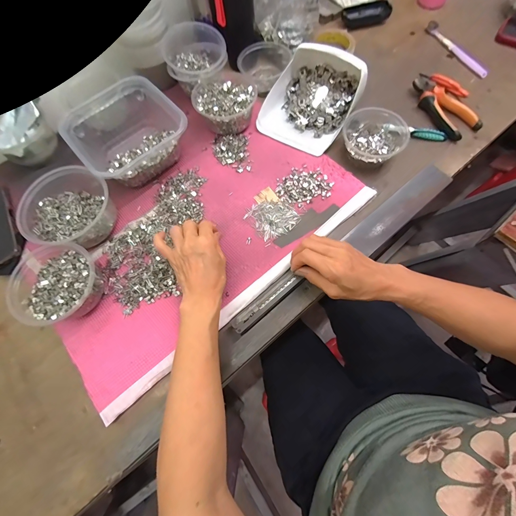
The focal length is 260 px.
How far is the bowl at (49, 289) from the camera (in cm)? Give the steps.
Edges: (6, 287), (103, 287)
Physical size across the line of sight ~ 14.2 cm
Size in the image = 103 - 6 = 97 px
Depth = focal length * physical size / size in the image = 260 * 14.2 / 97 = 38.1 cm
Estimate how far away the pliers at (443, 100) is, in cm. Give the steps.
Edges: (417, 77), (476, 131)
Physical size across the line of sight ~ 15.6 cm
Size in the image = sqrt((476 - 417)**2 + (131 - 77)**2) = 80 px
Depth = focal length * physical size / size in the image = 260 * 15.6 / 80 = 50.7 cm
